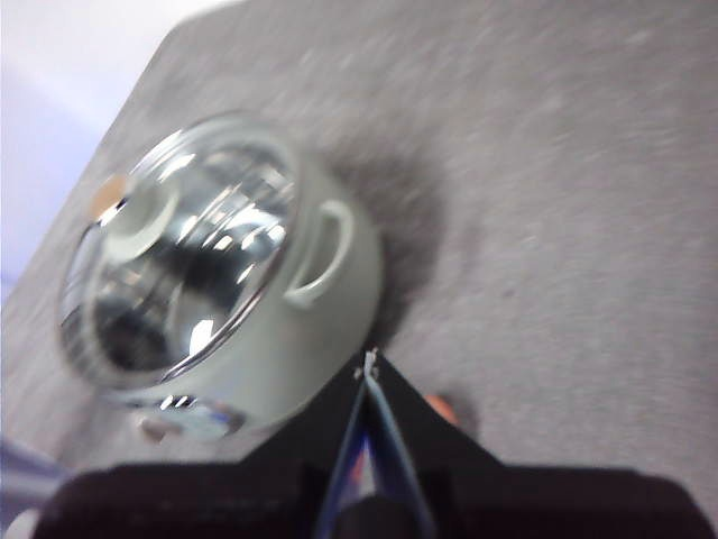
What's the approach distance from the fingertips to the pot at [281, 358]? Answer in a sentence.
The axial distance from the jaws to the pot at [281, 358] is 183mm.
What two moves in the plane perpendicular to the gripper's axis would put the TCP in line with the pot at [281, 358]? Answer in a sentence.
Aligning the claw with the pot at [281, 358] in the tool frame takes 58mm to the left and 109mm down.
